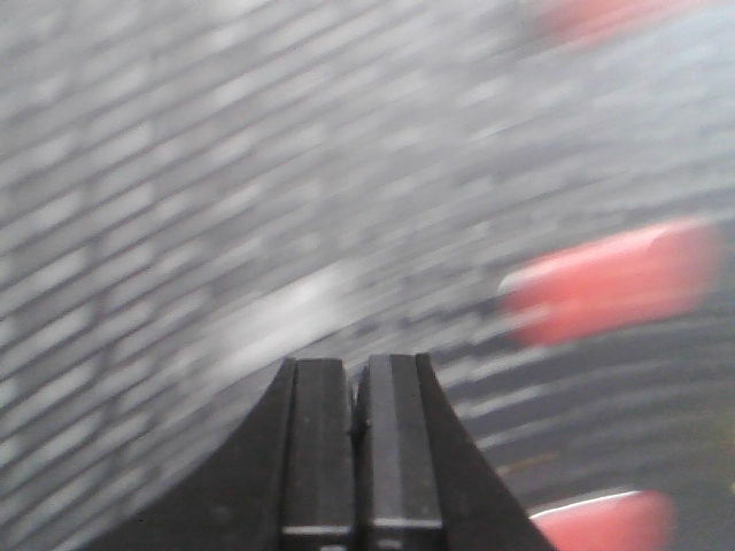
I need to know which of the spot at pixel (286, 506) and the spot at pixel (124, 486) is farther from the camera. The spot at pixel (124, 486).
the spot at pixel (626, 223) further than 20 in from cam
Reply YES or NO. NO.
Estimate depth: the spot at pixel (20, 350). Around 7.6 in.
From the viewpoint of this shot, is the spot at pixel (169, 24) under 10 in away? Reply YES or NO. YES.
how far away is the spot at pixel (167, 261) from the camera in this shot Around 7.6 in.
